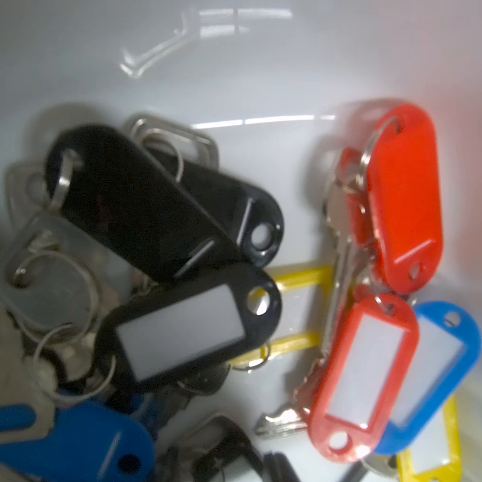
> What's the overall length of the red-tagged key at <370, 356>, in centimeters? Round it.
5 cm
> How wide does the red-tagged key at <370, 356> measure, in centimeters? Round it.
2 cm
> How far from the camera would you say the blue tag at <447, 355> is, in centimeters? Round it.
9 cm
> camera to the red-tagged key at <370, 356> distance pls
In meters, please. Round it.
0.09 m
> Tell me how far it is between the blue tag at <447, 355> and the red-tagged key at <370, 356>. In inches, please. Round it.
1 in
